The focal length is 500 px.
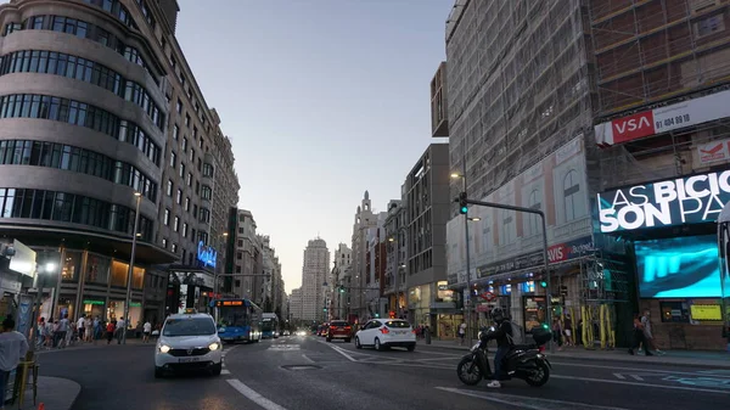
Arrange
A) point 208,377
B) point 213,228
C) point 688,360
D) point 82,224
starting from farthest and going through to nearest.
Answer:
point 213,228, point 82,224, point 688,360, point 208,377

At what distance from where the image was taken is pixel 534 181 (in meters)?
30.4

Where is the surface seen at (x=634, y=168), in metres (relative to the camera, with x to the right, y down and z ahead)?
(13.54, -1.83, 24.89)

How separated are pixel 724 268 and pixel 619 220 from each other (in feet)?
45.5

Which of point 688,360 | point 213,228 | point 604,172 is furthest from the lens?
point 213,228

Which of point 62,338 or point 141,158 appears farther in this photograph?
point 141,158

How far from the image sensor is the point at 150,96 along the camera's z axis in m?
42.5

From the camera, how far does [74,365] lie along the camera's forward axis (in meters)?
16.2

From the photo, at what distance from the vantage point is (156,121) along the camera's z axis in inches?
1752

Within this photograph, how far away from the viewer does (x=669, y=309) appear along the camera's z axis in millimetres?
23109

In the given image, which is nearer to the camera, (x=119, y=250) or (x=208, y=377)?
(x=208, y=377)

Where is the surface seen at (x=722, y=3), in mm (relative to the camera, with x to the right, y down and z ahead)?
(16699, -9445, 23172)

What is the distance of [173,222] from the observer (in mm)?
52406

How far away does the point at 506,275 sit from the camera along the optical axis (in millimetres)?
32875

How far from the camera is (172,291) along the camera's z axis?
5441 centimetres

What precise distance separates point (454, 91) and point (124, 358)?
39.2 m

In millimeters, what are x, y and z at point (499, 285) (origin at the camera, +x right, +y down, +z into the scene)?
(9912, 5920, 36531)

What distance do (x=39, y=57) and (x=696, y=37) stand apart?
40556 mm

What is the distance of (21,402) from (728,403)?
11.2 meters

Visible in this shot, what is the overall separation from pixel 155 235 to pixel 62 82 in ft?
49.3

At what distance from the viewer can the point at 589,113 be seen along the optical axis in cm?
2538

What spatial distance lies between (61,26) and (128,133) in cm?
870

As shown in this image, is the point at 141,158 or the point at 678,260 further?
the point at 141,158
